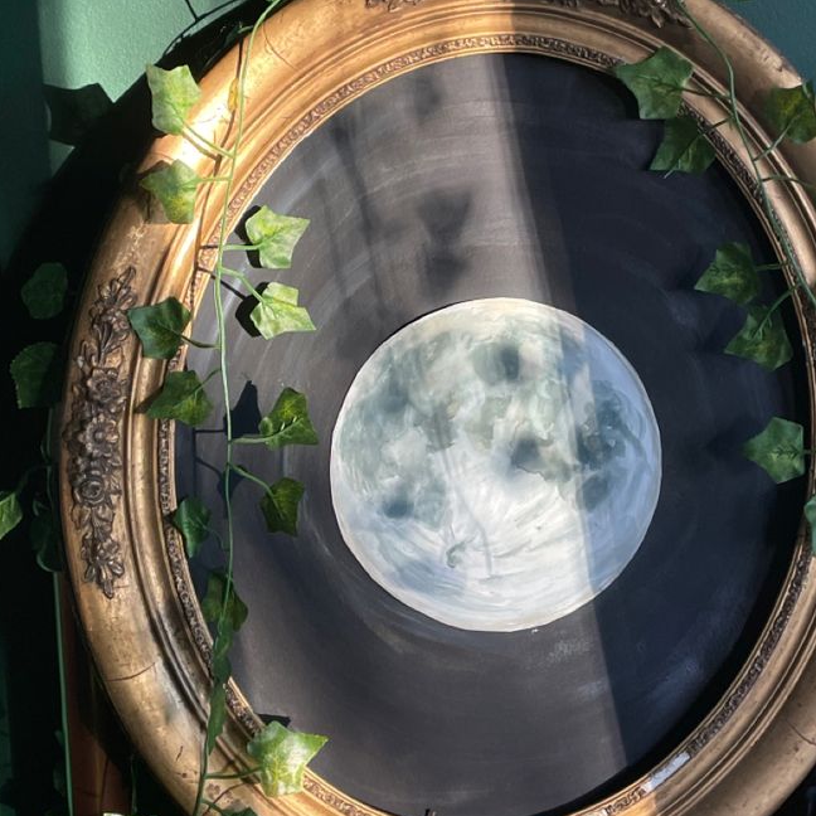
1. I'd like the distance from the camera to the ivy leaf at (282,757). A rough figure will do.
About 110 centimetres
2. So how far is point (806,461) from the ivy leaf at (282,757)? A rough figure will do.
About 40 centimetres
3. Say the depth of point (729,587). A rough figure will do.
About 120 centimetres
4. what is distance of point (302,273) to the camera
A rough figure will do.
About 112 centimetres
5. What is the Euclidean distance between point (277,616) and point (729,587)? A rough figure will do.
About 31 centimetres
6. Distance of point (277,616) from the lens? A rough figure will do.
About 113 centimetres
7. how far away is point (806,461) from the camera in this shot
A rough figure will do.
About 119 centimetres
